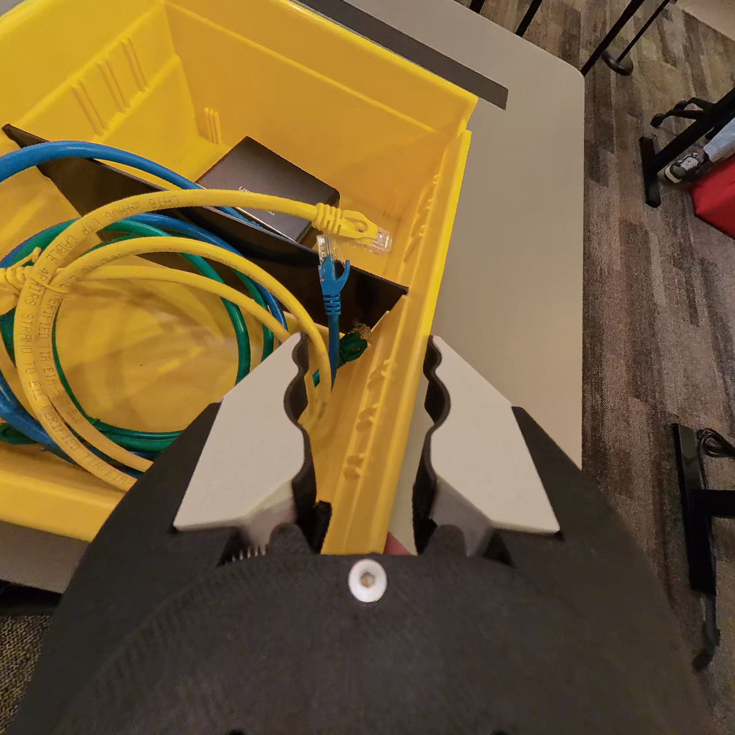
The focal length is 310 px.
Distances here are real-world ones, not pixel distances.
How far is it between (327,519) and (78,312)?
190mm

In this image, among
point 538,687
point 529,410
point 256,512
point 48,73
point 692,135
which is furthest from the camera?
point 692,135

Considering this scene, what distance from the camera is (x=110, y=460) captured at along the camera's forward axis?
0.473 ft

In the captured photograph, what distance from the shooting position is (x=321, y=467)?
0.16m

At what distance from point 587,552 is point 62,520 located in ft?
0.56

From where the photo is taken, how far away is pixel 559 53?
202.7 cm

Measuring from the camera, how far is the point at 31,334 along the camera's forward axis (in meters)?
0.12

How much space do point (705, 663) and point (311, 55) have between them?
168.7cm

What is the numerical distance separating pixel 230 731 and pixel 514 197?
1.377 feet

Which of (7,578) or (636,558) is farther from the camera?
(7,578)

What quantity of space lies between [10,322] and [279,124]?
0.21 m

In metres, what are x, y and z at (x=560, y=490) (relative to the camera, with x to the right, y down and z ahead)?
(0.042, 0.027, 0.068)

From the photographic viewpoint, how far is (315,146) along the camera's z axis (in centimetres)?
23.7

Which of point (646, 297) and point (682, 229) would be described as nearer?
point (646, 297)

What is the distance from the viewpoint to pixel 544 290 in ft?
1.00

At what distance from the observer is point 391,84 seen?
192 millimetres

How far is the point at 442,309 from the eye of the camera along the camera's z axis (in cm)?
26.7

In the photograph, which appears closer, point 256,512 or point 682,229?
point 256,512

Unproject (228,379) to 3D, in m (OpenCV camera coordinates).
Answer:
(-0.090, 0.008, 0.201)

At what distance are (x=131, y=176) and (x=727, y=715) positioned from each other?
1.80 m

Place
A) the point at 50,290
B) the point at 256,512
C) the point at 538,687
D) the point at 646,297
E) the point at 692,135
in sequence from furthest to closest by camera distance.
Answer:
the point at 692,135, the point at 646,297, the point at 50,290, the point at 256,512, the point at 538,687

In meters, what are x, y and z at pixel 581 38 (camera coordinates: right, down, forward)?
(1.498, -2.297, 2.182)

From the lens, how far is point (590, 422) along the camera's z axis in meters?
1.13
